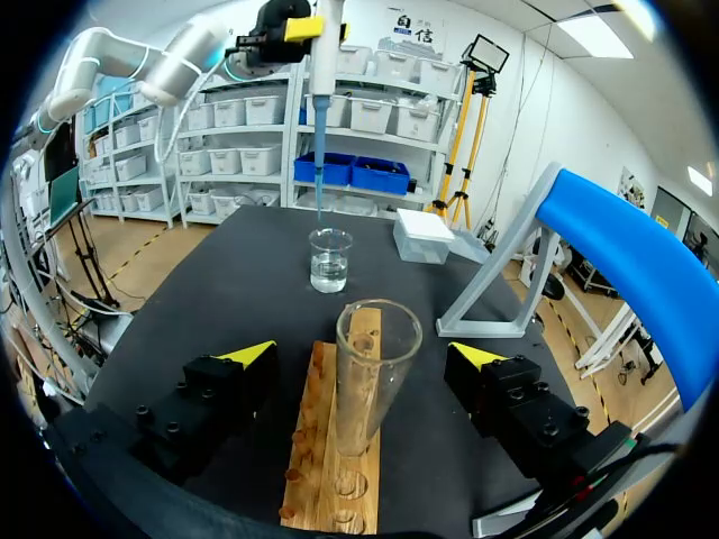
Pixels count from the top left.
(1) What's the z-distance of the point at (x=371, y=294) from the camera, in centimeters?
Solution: 38.2cm
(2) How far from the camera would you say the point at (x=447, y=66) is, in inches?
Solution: 45.6in
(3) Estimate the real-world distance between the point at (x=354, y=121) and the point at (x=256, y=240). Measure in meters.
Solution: 1.307m
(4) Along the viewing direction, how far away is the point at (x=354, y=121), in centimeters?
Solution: 140.2cm
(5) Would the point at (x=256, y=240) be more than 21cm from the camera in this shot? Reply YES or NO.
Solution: YES
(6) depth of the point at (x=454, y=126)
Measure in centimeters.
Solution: 136.0cm
